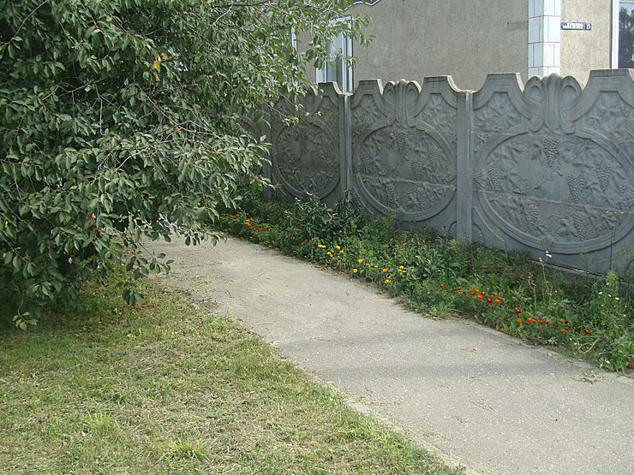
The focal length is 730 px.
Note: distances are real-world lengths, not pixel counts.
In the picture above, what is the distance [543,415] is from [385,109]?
204 inches

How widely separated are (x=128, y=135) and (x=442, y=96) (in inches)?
150

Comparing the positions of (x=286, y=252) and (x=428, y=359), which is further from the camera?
(x=286, y=252)

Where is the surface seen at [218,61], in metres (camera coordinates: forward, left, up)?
(5.98, 0.81, 1.44)

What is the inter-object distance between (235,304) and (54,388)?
229 cm

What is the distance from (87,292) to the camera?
7.23 metres

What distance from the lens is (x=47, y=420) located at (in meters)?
4.51

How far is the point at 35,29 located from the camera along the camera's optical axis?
17.0ft

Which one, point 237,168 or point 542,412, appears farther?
point 237,168

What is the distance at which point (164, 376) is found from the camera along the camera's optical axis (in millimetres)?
5202

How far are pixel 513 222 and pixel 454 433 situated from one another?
3.51 meters

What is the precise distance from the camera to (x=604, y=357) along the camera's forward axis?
5.34 m

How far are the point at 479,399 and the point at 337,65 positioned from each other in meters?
11.4

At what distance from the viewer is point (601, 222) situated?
21.3ft

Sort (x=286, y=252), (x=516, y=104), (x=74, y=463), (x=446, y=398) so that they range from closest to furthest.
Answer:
(x=74, y=463) < (x=446, y=398) < (x=516, y=104) < (x=286, y=252)

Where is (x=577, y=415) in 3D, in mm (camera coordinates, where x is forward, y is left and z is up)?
(4505, -1600, -1096)

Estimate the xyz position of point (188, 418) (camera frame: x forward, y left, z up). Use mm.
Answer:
(4474, 779, -1105)

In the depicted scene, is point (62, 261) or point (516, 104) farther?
point (516, 104)

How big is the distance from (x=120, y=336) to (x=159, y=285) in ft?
5.48

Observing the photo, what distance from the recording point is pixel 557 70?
11.3 m

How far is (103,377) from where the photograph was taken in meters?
5.16

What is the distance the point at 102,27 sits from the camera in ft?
17.1

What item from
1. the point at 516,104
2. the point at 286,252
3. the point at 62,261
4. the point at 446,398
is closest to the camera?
the point at 446,398
